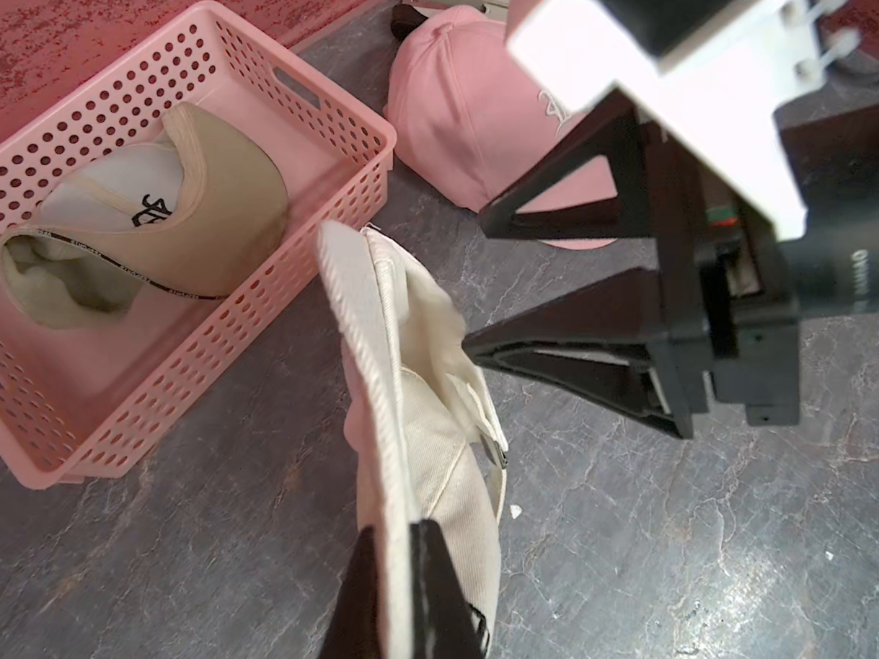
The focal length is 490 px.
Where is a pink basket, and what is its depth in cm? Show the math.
Pixel: (75, 398)
Edge pixels: (60, 102), (240, 352)
Apparent span = √((240 - 60)² + (352 - 102)²) = 308 px
True span ≈ 26.2 cm
Distance = focal length × true span / apparent span = 490 × 26.2 / 308 = 41.7 cm
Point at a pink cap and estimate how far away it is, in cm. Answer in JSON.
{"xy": [474, 119], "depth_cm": 39.9}
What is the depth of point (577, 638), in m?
0.323
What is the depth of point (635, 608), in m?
0.329
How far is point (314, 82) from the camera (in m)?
0.424
